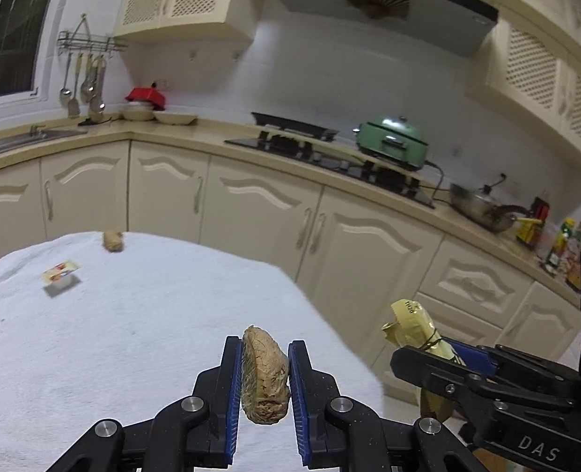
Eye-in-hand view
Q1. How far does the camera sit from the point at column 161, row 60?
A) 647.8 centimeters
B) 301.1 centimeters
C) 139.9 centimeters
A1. C

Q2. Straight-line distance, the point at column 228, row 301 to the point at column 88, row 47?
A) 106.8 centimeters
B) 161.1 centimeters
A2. B

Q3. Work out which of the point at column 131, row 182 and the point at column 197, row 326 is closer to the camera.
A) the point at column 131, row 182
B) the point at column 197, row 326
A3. B

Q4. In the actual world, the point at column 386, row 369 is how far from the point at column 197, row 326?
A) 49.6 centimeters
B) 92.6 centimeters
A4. B

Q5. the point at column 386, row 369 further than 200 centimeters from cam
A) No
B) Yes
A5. A

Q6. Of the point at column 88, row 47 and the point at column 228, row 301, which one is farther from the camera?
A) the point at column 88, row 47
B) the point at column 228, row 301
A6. A

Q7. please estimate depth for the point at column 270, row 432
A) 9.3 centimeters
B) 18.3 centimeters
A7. B

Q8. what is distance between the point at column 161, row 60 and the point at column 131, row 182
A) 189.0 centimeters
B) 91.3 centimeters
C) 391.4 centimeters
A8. B

